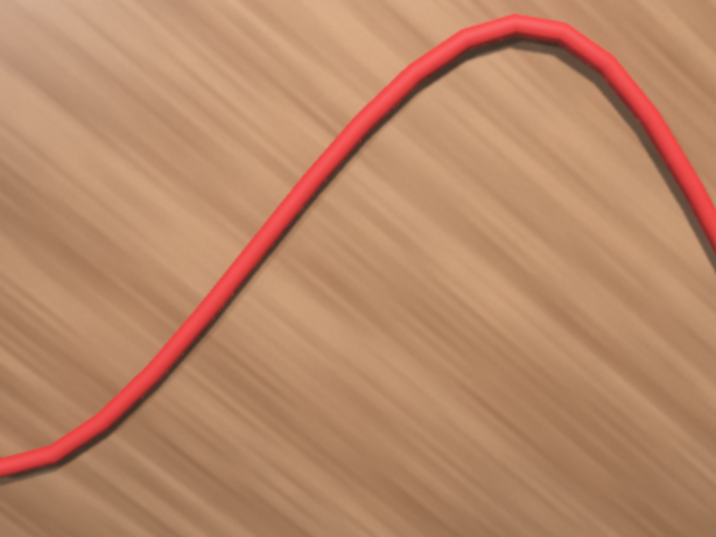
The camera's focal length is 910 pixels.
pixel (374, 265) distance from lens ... 235 millimetres
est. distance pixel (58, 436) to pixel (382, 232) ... 102 millimetres
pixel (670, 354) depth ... 239 millimetres
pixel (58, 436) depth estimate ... 244 millimetres
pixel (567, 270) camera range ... 235 millimetres
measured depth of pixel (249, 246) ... 230 millimetres
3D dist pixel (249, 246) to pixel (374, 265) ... 32 millimetres
